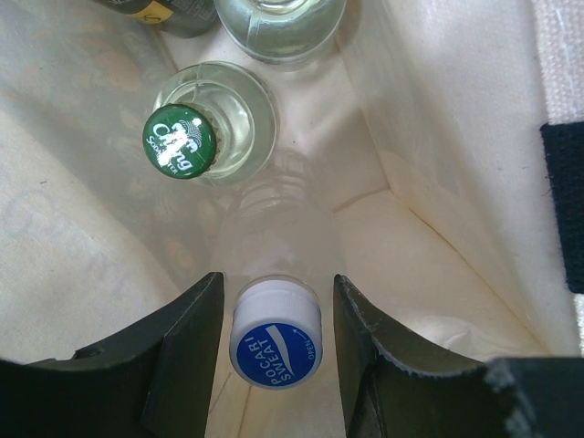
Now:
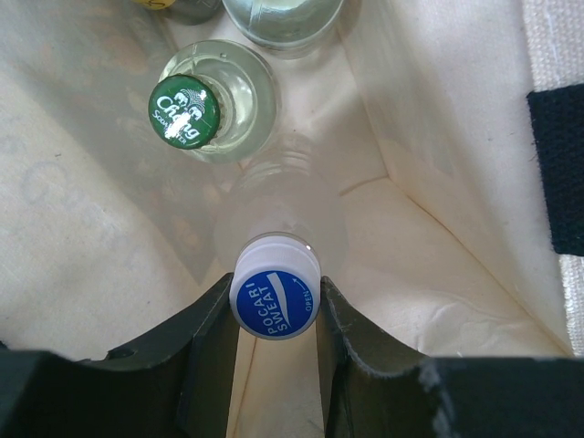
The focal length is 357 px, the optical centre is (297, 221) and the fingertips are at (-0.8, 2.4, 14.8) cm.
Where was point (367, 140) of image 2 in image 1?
[366, 151]
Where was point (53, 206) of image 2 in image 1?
[37, 238]
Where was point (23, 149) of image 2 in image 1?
[6, 178]
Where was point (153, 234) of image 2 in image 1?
[145, 258]
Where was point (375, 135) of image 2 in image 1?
[375, 146]
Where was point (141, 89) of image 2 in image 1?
[135, 106]
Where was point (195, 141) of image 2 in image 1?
[187, 173]
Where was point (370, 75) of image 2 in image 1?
[370, 87]
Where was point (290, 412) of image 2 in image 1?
out of view
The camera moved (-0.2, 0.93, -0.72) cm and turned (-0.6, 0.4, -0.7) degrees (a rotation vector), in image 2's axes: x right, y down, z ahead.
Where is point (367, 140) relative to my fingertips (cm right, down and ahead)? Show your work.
In image 1: (366, 151)
Lens distortion: small
Without the rotation = (366, 151) rotated by (0.6, -0.4, 0.7) degrees = (364, 148)
Parallax in y = 148 - 140 = 8 px, too small to triangulate
Depth by eye ≈ 29.6 cm
Right of the camera = (x - centre x) × depth / focal length = (367 - 297) × 29.6 / 357 = 5.8 cm
Down from the camera = (y - centre y) × depth / focal length = (140 - 221) × 29.6 / 357 = -6.7 cm
From the fingertips = (right, down, depth) - fingertips = (5.8, -6.7, 29.6) - (-0.8, 2.4, 14.8) = (6.6, -9.1, 14.8) cm
Between the fingers? no
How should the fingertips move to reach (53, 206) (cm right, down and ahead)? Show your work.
In image 1: (37, 238)
Lens distortion: small
Without the rotation = (37, 238) rotated by (0.6, -0.4, 0.7) degrees = (33, 231)
Parallax in y = 231 - 206 = 25 px
Pixels from centre = 231 - 221 = 10 px
Depth = (focal length × move down - pixels from centre × move ahead) / parallax = (357 × 0.93 - 10 × (-0.72)) / 25 = (332.01 - (-7.2)) / 25 = 339.21 / 25 = 13.6 cm
Right of the camera ≈ -9.5 cm
Down from the camera ≈ -0.6 cm
From the fingertips = (right, down, depth) - fingertips = (-9.5, -0.6, 13.6) - (-0.8, 2.4, 14.8) = (-8.7, -3.0, -1.2) cm
Between the fingers? no
